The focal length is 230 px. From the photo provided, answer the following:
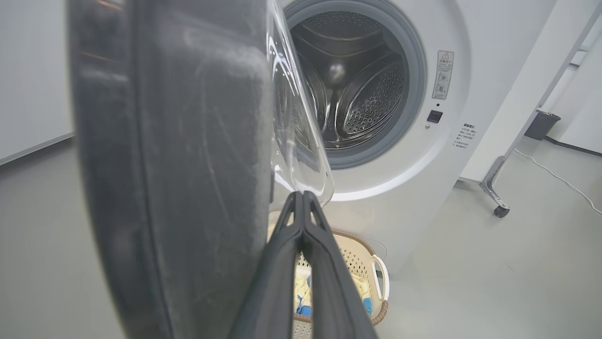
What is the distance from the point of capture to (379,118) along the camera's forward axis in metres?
0.466

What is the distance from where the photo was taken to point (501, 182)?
4.426 ft

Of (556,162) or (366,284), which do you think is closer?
(366,284)

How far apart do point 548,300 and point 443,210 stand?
1.397 feet

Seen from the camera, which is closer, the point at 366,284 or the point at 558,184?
the point at 366,284

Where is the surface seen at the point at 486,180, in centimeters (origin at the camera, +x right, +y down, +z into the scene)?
(94.8, 7.7, 115.1)

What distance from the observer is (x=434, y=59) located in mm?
389

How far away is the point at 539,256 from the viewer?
843 millimetres

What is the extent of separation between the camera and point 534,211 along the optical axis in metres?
1.125

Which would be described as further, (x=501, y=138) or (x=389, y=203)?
(x=501, y=138)

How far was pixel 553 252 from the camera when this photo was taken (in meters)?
0.876

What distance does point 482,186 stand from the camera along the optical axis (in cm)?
115.4

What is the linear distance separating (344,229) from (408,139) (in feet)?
0.895

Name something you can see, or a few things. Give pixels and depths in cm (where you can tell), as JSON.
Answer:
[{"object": "white cable", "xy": [564, 179]}, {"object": "castor", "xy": [498, 206], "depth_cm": 104.0}, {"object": "cream basket", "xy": [352, 256], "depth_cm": 59.5}, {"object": "dark bin", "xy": [540, 125], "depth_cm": 230.3}]

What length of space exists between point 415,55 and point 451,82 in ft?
0.270

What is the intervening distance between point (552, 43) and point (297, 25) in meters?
1.109

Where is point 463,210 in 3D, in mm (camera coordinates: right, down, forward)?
(746, 207, 1037)

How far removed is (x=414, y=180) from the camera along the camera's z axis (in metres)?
0.486
